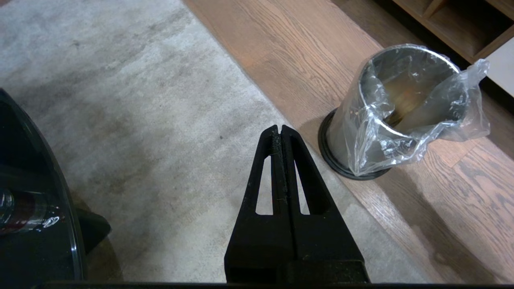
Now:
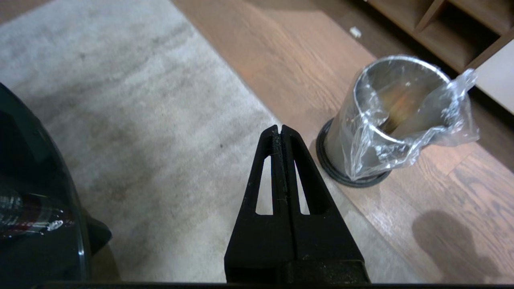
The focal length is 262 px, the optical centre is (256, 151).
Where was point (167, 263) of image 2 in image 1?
[167, 256]
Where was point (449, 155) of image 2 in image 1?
[454, 147]
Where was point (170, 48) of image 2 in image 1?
[167, 36]
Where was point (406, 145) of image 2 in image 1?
[413, 140]
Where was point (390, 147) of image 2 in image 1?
[396, 142]
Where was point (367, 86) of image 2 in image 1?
[372, 76]
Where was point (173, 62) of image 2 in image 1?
[170, 50]
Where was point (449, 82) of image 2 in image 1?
[459, 73]
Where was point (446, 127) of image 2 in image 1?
[455, 120]
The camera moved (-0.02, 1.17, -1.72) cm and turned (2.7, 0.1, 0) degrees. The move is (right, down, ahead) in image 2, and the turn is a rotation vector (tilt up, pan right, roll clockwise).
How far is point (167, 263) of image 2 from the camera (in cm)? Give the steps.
In image 1: (167, 256)
Lens distortion: small
Corrected for the turn = (167, 256) rotated by (-2.7, -0.1, 0) degrees = (165, 271)
Shift in y = 271 - 263 = 8 px, too small to triangulate
Depth by eye ≈ 69.5 cm
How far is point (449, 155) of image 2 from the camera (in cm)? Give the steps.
In image 1: (454, 147)
Lens distortion: small
Corrected for the turn = (454, 147) rotated by (-2.7, -0.1, 0) degrees = (453, 159)
Shift in x = 453 - 449 = 4 px, too small to triangulate
Depth by eye ≈ 78.7 cm
